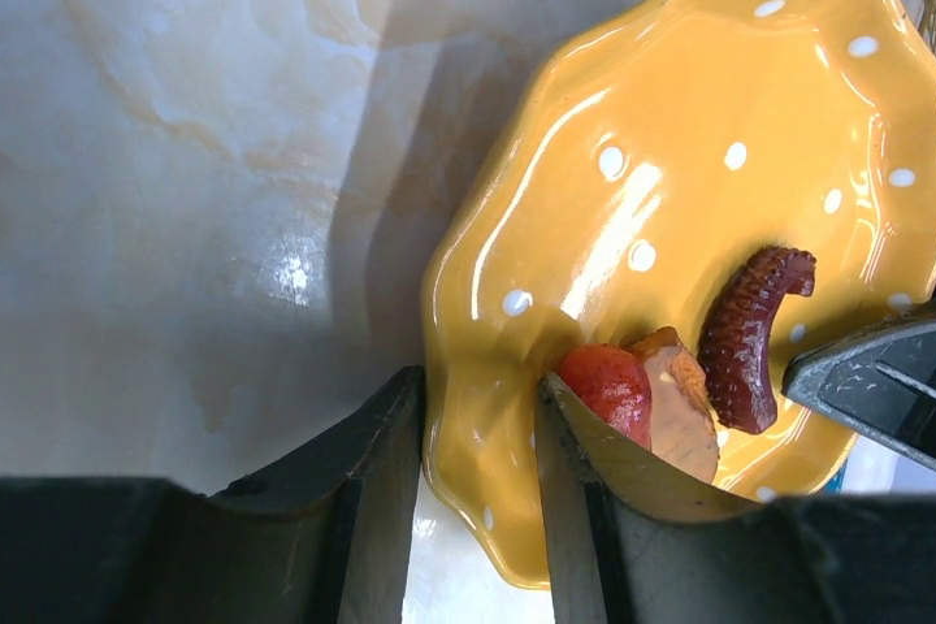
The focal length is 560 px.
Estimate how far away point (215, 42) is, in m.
0.106
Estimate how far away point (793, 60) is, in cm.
16.1
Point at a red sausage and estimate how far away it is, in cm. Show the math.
Position in the image: (601, 371)
Opposite edges: (575, 350), (649, 415)
Size in the image = sqrt((649 - 575)**2 + (415 - 350)**2) = 98 px
Actual size ~ 2.6 cm
Depth = focal length * actual size / size in the image = 560 * 2.6 / 98 = 14.9 cm
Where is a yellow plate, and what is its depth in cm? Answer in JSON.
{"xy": [731, 126], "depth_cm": 16.0}
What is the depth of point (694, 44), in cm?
14.4
